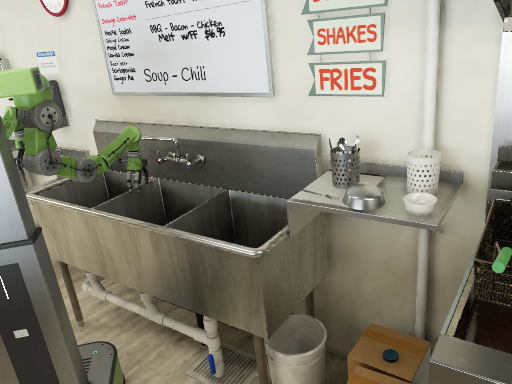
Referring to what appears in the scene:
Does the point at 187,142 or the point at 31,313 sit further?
the point at 187,142

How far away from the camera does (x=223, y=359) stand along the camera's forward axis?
2.295 meters

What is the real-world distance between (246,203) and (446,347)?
1247 millimetres

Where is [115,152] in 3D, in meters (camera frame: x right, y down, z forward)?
(-0.600, -0.169, 1.883)

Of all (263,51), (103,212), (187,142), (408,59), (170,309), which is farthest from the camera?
(170,309)

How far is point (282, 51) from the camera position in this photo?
1801mm

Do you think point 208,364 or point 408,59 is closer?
point 408,59

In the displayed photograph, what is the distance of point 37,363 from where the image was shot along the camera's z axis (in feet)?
5.483

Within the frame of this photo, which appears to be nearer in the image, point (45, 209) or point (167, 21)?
point (167, 21)

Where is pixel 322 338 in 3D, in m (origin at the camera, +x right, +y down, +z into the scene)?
(0.292, 0.642, 1.933)

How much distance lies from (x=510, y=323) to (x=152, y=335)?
6.272 ft

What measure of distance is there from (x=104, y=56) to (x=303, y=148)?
1.287 meters

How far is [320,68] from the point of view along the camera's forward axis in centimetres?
172.6

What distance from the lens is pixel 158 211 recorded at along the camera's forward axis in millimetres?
2480

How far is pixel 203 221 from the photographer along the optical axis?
6.713 ft

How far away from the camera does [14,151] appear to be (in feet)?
10.608

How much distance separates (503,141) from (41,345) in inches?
70.45

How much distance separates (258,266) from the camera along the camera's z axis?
1.569 m

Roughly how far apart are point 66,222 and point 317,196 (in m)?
1.367

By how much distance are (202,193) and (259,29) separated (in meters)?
0.876

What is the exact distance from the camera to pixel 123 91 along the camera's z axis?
95.26 inches

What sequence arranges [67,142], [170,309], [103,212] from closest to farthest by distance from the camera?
[103,212], [170,309], [67,142]

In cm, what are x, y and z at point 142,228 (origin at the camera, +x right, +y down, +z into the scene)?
(-47.3, 15.2, 183.9)
